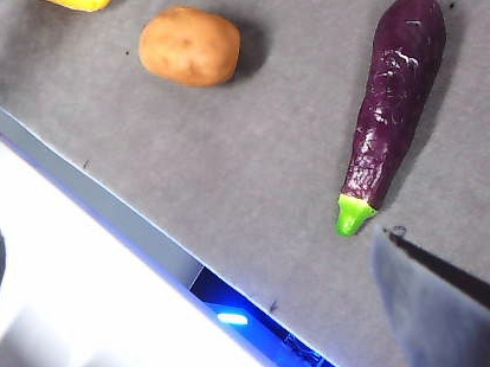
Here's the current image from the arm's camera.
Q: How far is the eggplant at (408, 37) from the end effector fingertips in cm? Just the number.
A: 27.0
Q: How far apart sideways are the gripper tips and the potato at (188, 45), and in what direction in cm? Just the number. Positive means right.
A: -0.5
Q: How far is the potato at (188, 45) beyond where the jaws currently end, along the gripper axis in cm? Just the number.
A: 29.3
